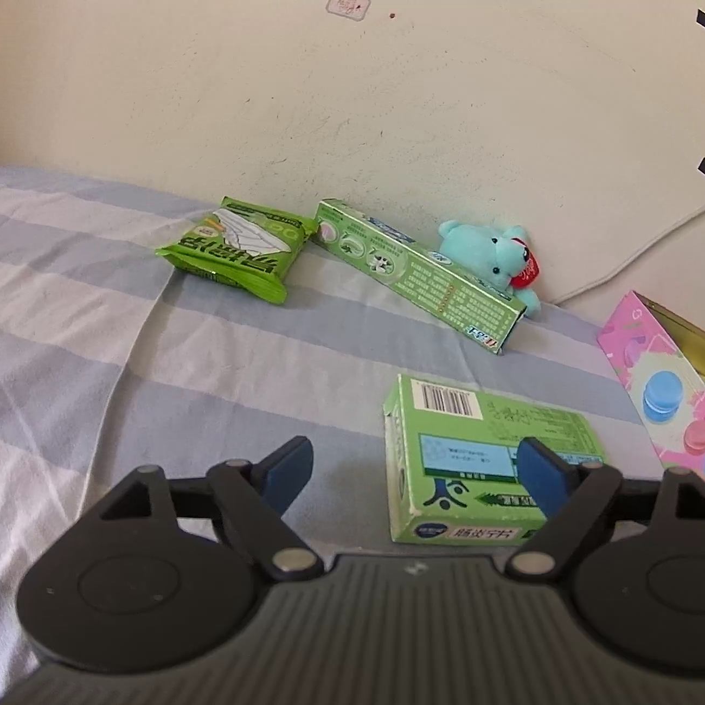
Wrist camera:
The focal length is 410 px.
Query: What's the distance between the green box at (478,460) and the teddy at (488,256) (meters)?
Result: Approximately 0.214 m.
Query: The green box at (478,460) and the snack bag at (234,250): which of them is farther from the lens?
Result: I think the snack bag.
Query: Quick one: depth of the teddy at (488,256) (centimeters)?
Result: About 34.1 cm.
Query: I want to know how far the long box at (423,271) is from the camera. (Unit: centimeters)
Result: I'd say 31.2 cm.
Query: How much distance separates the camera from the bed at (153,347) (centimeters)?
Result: Maybe 18.1 cm.
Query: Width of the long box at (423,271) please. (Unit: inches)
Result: Approximately 1.7 in.
